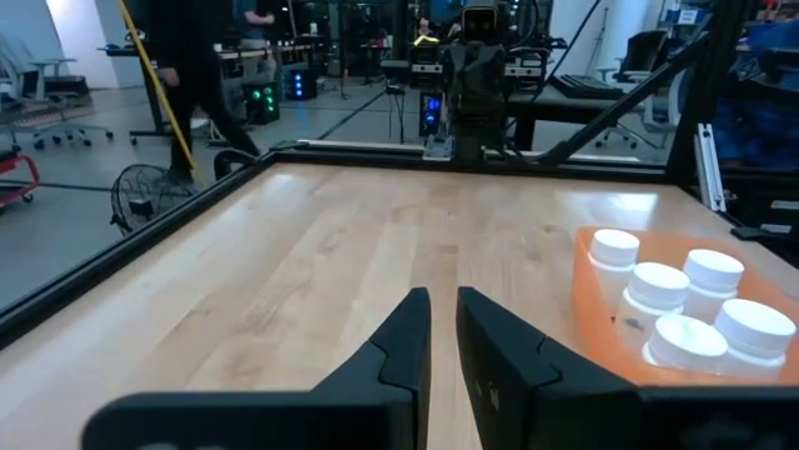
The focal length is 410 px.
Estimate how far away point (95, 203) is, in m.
2.44
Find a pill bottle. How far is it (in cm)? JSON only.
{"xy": [687, 345], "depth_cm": 22.3}
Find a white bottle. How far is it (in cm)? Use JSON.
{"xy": [755, 326], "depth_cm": 23.5}
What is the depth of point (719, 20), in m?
0.58
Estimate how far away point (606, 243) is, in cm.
33.3
